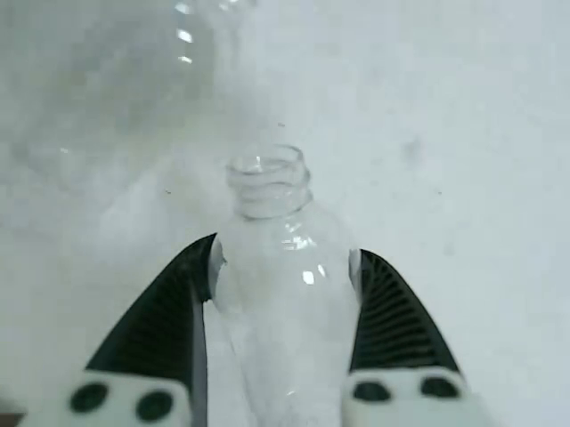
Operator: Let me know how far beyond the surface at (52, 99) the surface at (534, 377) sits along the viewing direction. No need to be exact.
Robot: 62 millimeters
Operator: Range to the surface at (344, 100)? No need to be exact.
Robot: 166 millimeters
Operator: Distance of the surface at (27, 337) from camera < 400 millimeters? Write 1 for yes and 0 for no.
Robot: 1
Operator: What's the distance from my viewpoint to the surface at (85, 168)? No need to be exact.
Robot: 165 millimeters
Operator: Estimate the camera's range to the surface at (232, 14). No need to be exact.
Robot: 154 millimeters
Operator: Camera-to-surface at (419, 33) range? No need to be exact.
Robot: 161 millimeters
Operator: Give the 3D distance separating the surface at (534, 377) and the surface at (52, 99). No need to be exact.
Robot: 269 millimeters
